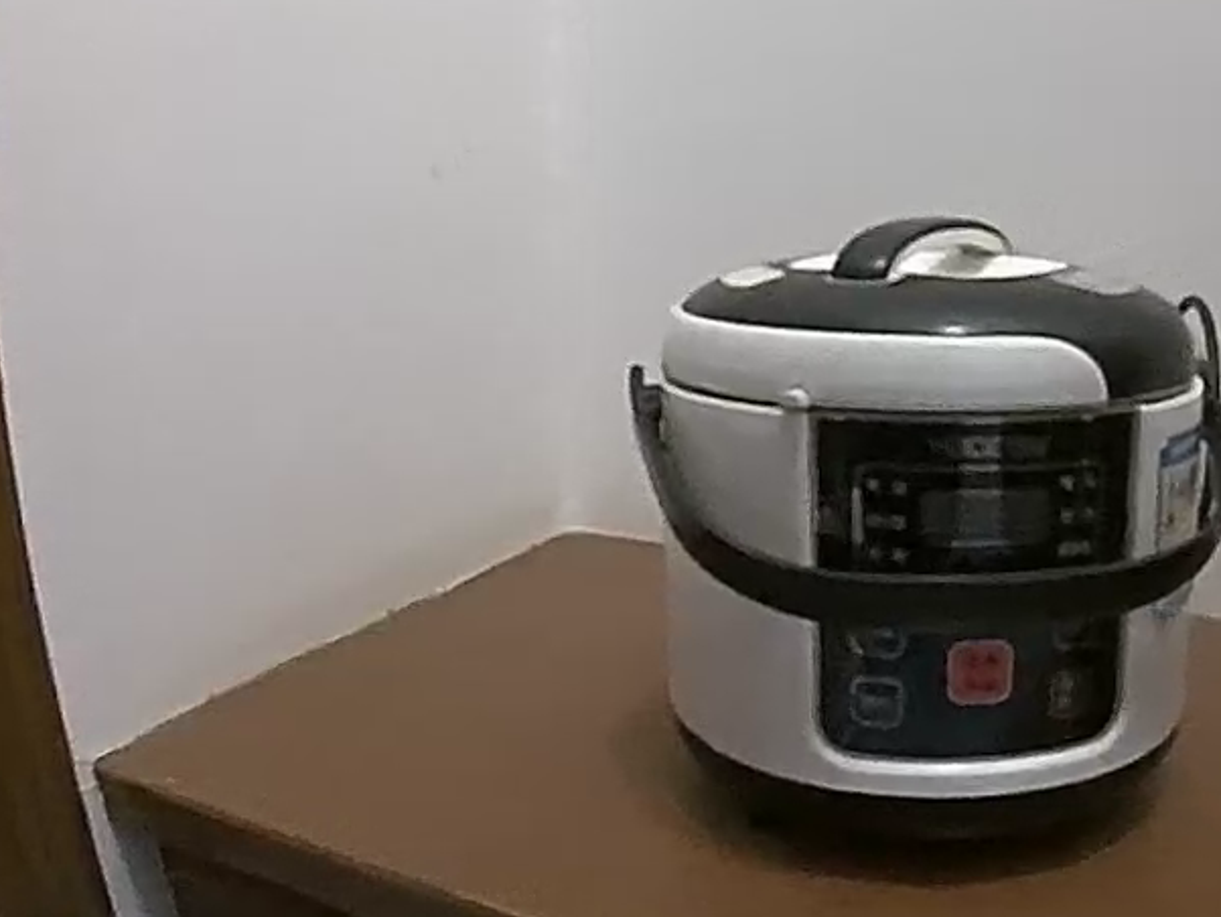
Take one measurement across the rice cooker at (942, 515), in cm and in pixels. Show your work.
Real size ≈ 21.6 cm
Endpoints: (904, 220), (985, 833)
Apparent size = sqrt((985 - 904)^2 + (833 - 220)^2) = 618 px
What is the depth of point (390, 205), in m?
0.643
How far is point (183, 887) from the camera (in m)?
0.530
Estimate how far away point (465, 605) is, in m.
0.716
